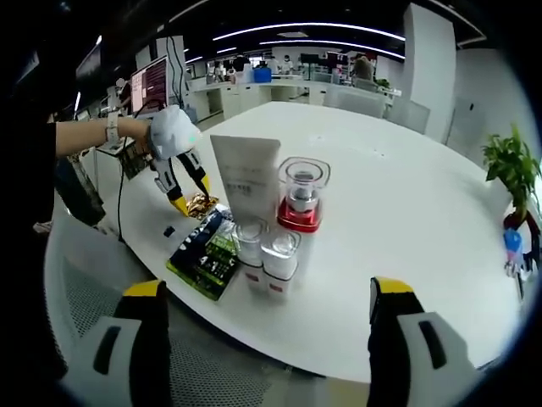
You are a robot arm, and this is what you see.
From the camera's viewpoint, the closer of the point at (417, 147) and the point at (264, 196) is the point at (264, 196).
Between the point at (406, 193) and the point at (251, 259), the nearer to the camera turns out to be the point at (251, 259).
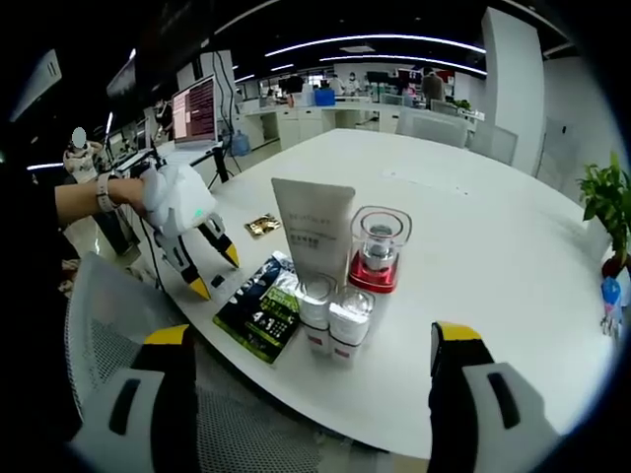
From the camera's viewpoint, the closer of the point at (334, 75) and the point at (410, 314) is the point at (410, 314).
Between the point at (382, 372) and the point at (385, 166), the nearer to the camera turns out to be the point at (382, 372).
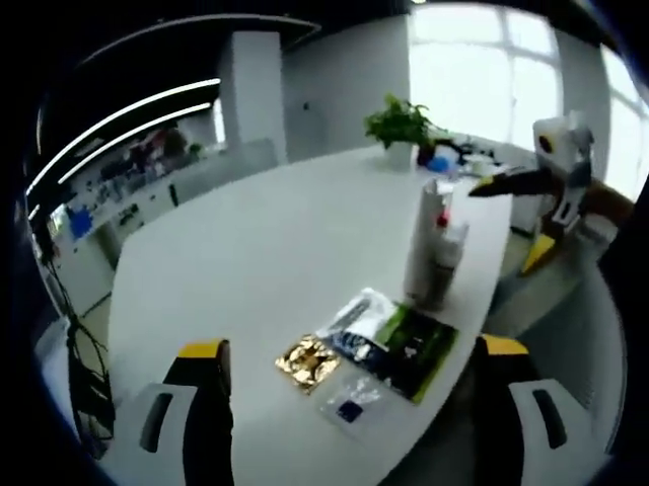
From the camera's viewpoint, the closer of the point at (518, 304) and the point at (245, 148) is the point at (518, 304).
Between the point at (513, 347) and the point at (279, 279), the nearer to the camera turns out to be the point at (513, 347).
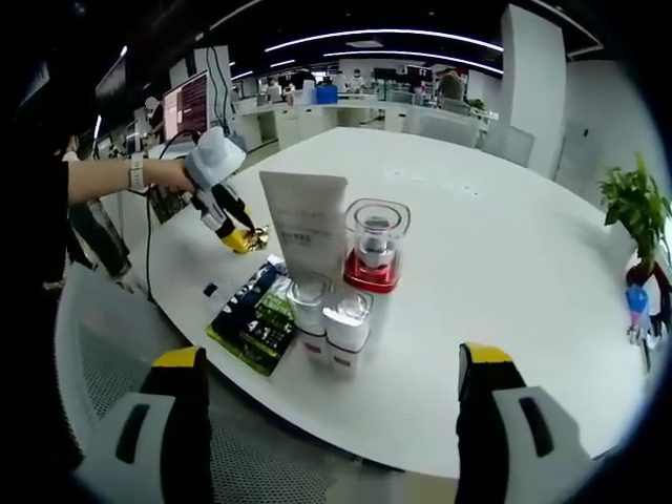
From the camera's viewpoint, the closer of the point at (414, 75) and the point at (364, 310) is the point at (364, 310).
Between the point at (383, 69) and the point at (401, 319), the nearer to the camera turns out to be the point at (401, 319).
